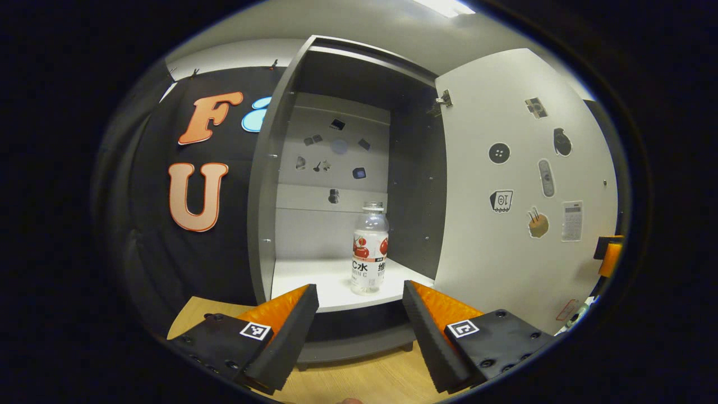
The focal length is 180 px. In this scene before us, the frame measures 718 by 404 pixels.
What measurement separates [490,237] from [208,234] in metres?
0.85

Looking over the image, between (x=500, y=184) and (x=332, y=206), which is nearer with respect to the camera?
(x=500, y=184)

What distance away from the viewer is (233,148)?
0.55m

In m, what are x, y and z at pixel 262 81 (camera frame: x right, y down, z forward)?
(-0.467, -0.691, 0.584)

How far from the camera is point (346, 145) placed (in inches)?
22.00

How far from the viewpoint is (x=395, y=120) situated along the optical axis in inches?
23.04

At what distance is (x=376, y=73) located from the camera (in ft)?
1.16

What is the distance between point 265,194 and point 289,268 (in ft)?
0.88

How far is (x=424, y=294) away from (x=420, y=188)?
37.7cm

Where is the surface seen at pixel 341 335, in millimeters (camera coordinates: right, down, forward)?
(-42, 393, 355)

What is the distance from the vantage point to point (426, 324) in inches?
2.97

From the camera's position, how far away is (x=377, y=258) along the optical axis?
30.6cm

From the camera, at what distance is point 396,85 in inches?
16.00

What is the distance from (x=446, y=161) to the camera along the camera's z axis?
0.37 m

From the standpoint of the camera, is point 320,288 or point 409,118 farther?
point 409,118

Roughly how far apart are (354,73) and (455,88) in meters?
0.27

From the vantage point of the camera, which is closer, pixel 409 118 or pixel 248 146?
pixel 409 118
